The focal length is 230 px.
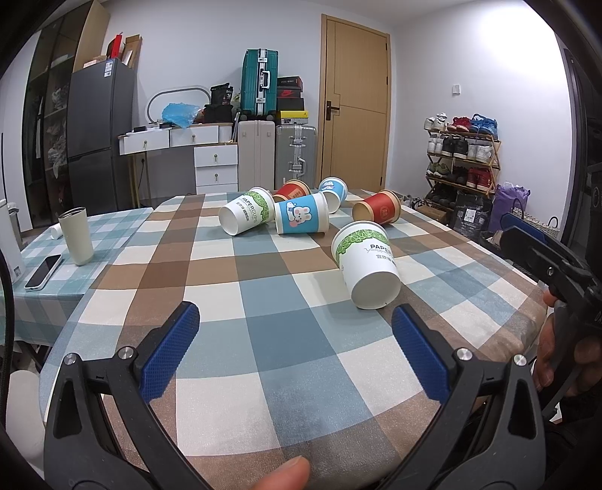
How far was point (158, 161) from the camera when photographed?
72.14 inches

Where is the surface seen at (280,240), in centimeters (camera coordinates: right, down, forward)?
(-2.5, 0.6, 37.7)

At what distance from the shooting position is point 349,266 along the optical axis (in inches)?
9.11

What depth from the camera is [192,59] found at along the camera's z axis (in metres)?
1.579

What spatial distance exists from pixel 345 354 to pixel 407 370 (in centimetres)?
5.6

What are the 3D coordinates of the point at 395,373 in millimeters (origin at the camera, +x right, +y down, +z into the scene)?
(81, 111, 151)

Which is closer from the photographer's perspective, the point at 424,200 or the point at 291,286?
the point at 291,286

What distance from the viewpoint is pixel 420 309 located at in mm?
223

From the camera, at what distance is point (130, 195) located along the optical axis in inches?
68.15

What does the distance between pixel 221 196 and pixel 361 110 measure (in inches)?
93.77

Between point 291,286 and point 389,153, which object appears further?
point 389,153

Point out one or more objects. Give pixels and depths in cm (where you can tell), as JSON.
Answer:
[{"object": "phone", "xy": [42, 271]}, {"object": "checked tablecloth", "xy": [262, 339], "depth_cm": 18.7}, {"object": "beige tumbler", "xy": [76, 236]}, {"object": "blue rabbit cup", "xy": [301, 218], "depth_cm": 37.5}]

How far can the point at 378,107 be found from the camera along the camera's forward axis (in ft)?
7.782

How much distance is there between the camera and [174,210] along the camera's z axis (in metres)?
0.513

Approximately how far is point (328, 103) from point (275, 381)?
8.516 ft

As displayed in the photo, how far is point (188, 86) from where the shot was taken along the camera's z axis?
1684 millimetres

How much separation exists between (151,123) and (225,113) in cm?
78.9

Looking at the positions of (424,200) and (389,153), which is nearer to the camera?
(424,200)
